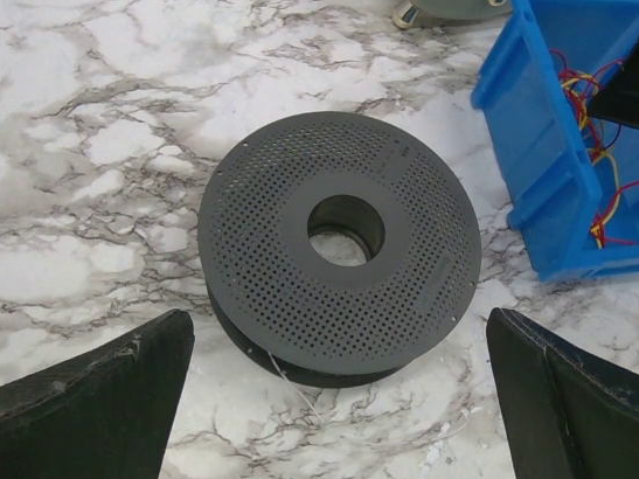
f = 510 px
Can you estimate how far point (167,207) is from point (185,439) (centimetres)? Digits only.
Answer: 17.7
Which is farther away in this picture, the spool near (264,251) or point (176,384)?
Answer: spool near (264,251)
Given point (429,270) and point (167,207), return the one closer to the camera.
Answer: point (429,270)
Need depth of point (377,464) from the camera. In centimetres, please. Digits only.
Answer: 35.2
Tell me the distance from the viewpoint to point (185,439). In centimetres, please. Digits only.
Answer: 34.5
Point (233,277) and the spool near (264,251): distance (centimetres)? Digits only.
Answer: 2.8
